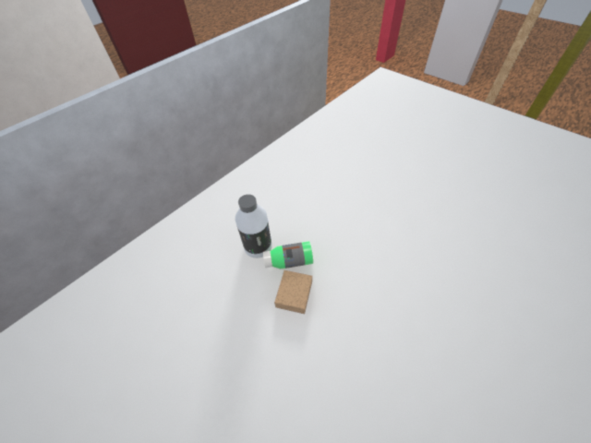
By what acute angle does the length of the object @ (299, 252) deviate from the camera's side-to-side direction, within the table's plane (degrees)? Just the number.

9

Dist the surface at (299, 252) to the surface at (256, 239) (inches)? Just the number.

3.2

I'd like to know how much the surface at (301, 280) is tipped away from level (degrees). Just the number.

0

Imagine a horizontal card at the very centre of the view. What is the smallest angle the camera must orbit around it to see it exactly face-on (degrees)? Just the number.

38

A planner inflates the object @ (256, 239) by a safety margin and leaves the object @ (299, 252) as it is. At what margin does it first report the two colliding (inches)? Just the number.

0.2

